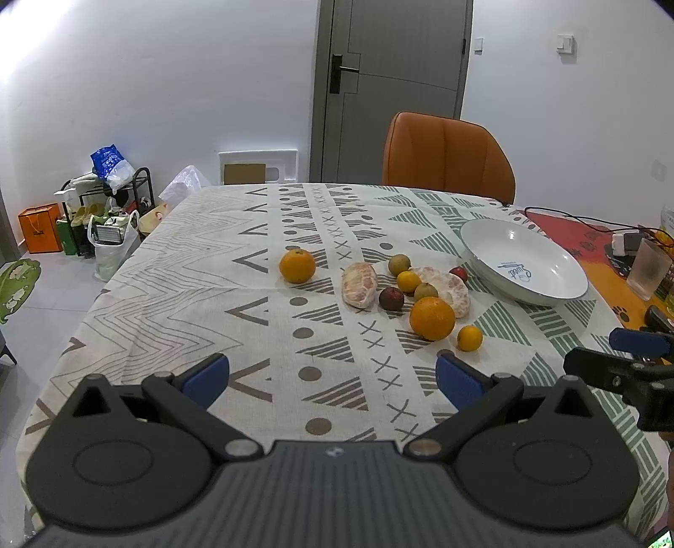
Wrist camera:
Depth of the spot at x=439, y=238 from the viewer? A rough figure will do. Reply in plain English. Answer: The range from the camera to the spot at x=439, y=238 is 0.5 metres.
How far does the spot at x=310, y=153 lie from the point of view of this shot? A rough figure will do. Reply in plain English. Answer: The camera sees the spot at x=310, y=153 at a depth of 1.7 metres.
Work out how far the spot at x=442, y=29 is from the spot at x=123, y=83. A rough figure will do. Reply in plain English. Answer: From the spot at x=442, y=29 to the spot at x=123, y=83 it is 1.9 metres.
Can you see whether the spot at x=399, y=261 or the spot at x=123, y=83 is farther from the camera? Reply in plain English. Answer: Out of the spot at x=399, y=261 and the spot at x=123, y=83, the one further from the camera is the spot at x=123, y=83.
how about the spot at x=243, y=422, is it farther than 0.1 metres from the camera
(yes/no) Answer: Yes.
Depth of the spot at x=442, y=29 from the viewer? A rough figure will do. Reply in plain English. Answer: The distance from the camera to the spot at x=442, y=29 is 1.3 metres.
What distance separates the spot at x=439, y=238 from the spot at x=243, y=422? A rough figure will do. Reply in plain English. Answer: In the real scene, the spot at x=439, y=238 and the spot at x=243, y=422 are separated by 0.4 metres, point to point.
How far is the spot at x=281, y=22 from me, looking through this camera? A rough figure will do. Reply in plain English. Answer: The spot at x=281, y=22 sits 1.2 metres from the camera.
